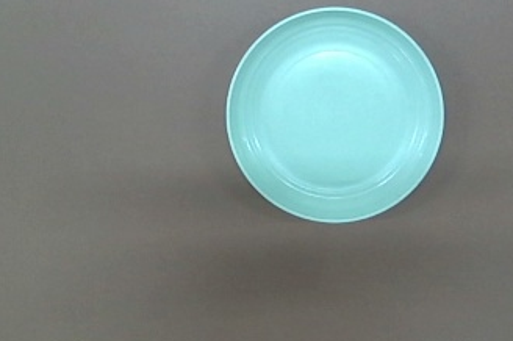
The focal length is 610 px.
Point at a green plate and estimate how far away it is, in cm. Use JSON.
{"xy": [337, 113], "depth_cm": 57.1}
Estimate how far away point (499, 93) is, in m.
0.569
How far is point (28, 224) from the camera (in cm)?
59.8
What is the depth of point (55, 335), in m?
0.614
